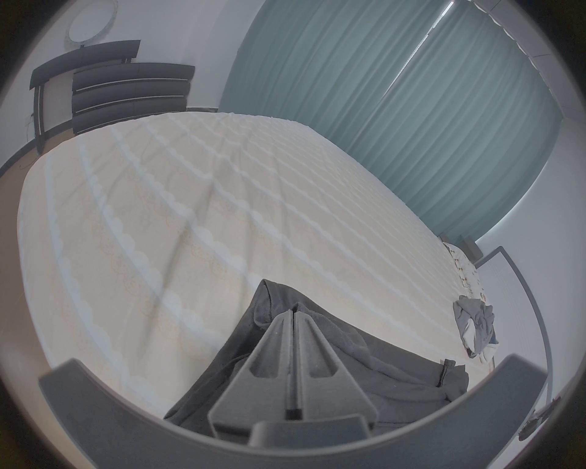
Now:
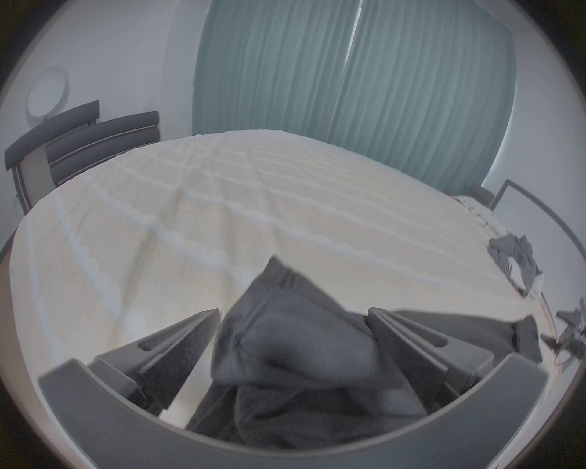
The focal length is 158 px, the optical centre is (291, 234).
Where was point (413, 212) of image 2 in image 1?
[397, 254]
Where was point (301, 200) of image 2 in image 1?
[308, 222]
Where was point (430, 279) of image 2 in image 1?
[385, 316]
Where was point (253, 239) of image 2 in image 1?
[266, 252]
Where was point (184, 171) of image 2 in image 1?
[215, 160]
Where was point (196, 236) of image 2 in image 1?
[223, 238]
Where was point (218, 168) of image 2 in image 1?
[245, 165]
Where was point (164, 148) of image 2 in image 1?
[196, 122]
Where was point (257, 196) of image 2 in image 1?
[275, 209]
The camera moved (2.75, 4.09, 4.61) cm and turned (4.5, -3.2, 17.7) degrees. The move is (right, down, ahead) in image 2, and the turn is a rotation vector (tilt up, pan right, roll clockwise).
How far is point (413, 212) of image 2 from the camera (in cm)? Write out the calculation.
Match in image 1: (397, 254)
Lens distortion: too large to triangulate
Estimated depth ≈ 32.7 cm
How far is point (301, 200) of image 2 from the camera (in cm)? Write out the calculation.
Match in image 1: (308, 222)
Lens distortion: small
With the camera's turn undone = (308, 222) rotated by (-4.5, 3.2, -17.7) degrees = (314, 228)
Disparity in y = 228 - 200 = 28 px
Pixels from centre = 228 - 234 = -6 px
Depth = (focal length × move down - pixels from centre × move ahead) / disparity = (158 × 4.09 - (-6) × 4.61) / 28 = (646.22 - (-27.66)) / 28 = 673.88 / 28 = 24.1 cm
